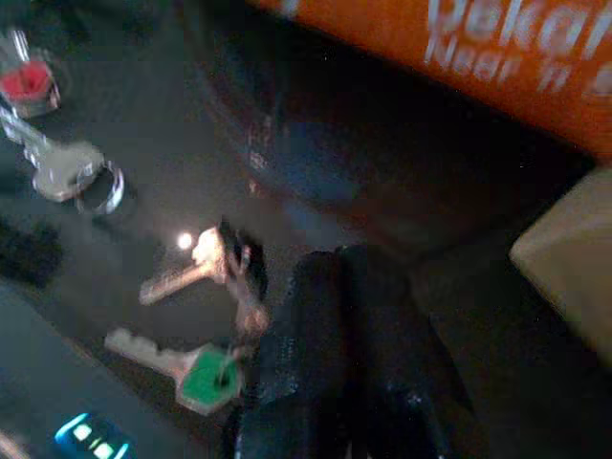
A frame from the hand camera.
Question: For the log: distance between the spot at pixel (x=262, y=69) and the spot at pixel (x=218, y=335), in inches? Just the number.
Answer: 5.2

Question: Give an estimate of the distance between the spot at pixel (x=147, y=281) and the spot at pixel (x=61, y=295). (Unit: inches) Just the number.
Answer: 1.3

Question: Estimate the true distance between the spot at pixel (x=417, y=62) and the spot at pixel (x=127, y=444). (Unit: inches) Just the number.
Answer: 7.2

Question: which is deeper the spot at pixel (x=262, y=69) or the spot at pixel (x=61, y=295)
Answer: spot at pixel (x=262, y=69)

